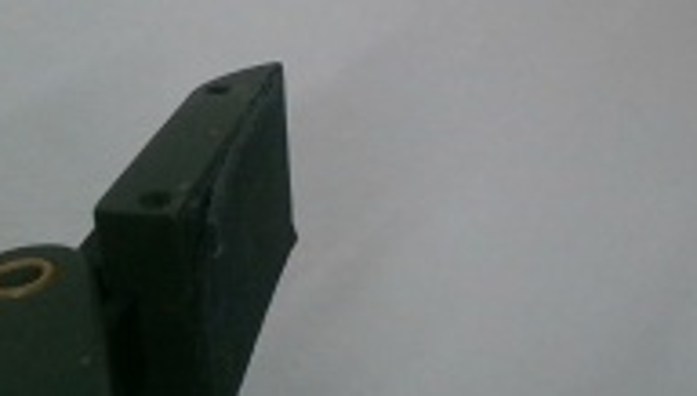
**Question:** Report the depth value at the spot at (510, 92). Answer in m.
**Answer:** 0.198 m from the camera.

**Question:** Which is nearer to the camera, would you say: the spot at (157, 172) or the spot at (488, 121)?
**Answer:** I'd say the spot at (157, 172).

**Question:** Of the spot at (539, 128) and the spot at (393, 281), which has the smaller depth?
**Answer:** The spot at (393, 281), by the look of it.

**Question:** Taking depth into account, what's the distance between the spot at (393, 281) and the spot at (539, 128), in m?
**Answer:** About 0.058 m.

